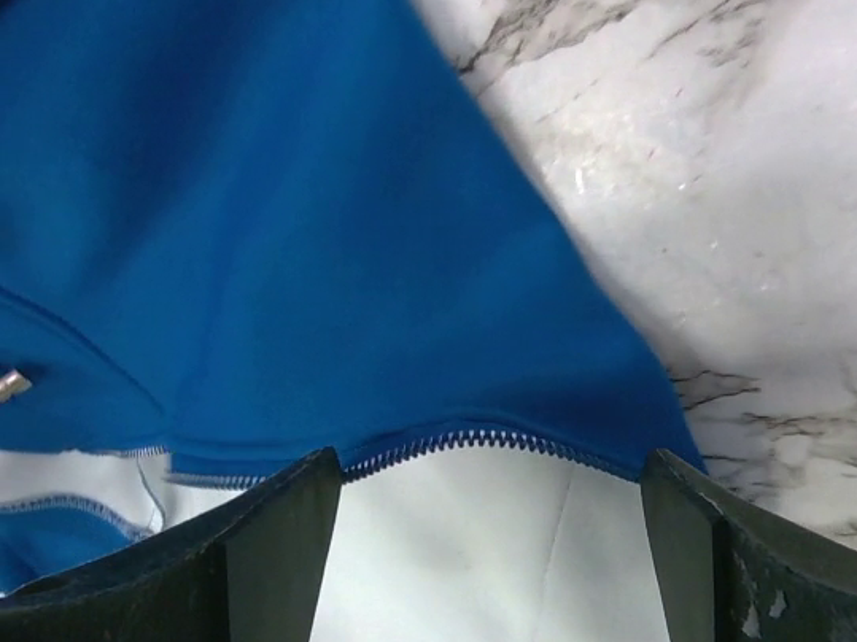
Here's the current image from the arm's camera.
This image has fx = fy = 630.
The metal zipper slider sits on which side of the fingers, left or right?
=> left
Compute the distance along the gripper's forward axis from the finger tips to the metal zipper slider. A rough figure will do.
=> approximately 3 inches
